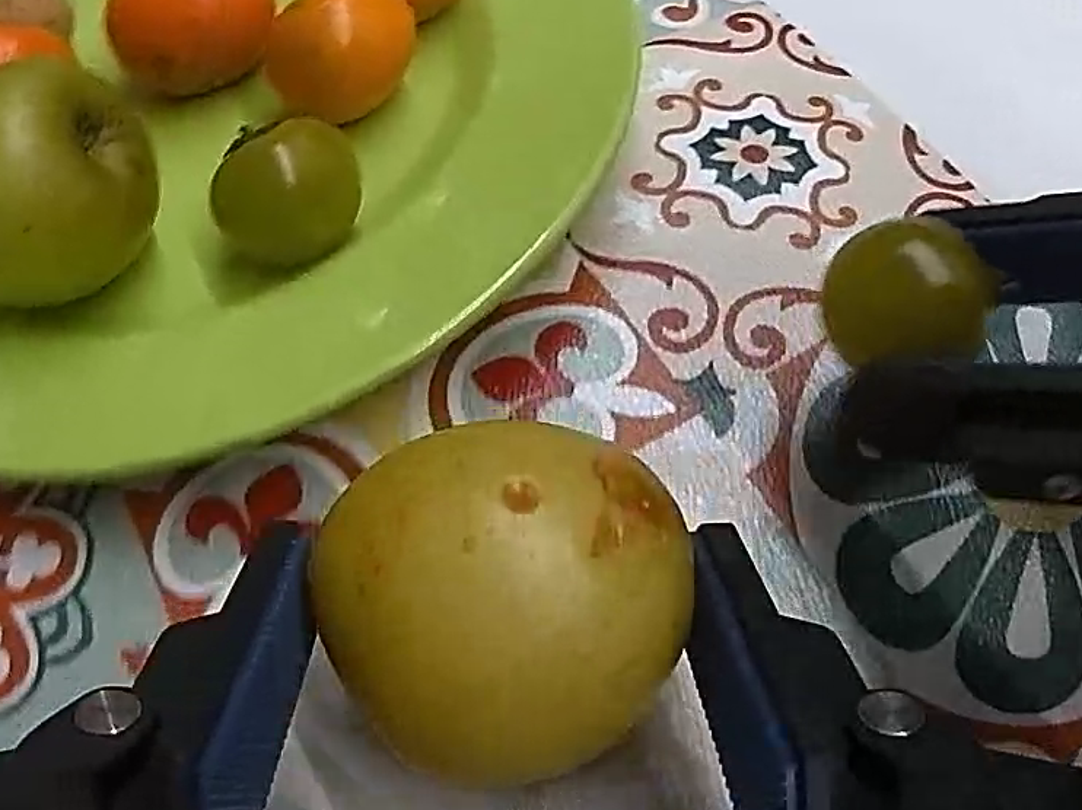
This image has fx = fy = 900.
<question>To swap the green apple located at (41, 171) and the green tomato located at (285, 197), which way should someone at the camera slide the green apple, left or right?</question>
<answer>right</answer>
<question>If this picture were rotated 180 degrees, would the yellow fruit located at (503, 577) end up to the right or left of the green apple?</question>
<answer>left</answer>
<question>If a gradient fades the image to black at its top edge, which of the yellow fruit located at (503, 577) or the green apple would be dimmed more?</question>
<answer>the green apple</answer>
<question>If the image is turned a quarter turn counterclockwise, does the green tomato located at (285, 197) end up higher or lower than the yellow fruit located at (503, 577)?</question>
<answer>lower</answer>
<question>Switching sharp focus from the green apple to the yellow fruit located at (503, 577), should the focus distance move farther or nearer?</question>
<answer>nearer</answer>
